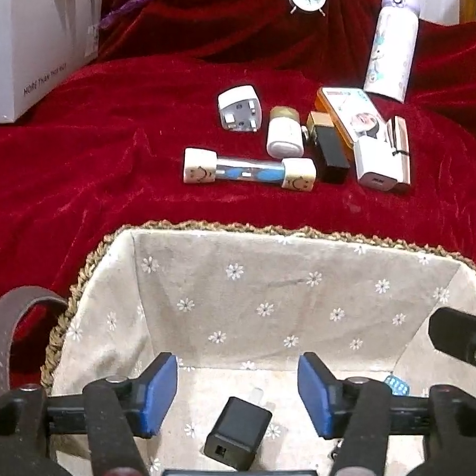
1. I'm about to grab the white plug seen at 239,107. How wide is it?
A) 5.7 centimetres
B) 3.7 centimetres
B
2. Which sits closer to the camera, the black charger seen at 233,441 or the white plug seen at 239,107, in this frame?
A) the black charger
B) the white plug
A
